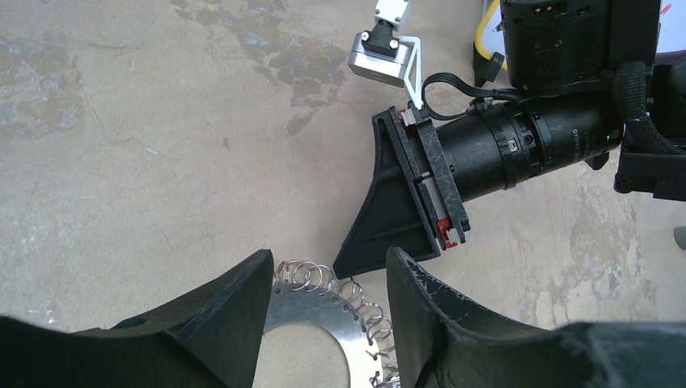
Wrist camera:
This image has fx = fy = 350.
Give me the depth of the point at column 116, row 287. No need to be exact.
~22 cm.
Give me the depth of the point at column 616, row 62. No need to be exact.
~18 cm.
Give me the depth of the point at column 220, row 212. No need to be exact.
~26 cm.
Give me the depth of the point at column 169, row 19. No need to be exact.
~29 cm.
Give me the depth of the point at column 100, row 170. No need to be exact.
~24 cm.
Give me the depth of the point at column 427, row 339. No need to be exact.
~8 cm.
